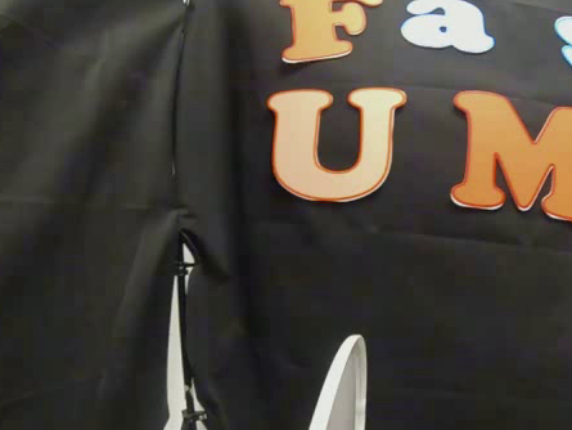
<question>Does the spot at (18, 236) fall at a range of less than 160 cm from the camera?</question>
<answer>Yes.</answer>
<question>Is the camera closer to the spot at (338, 120) than to the spot at (455, 301)?</question>
<answer>No.</answer>
<question>Checking: how far is the spot at (279, 5) from my camera right now? Use cm. Round it. Just the number.</question>
<answer>124</answer>
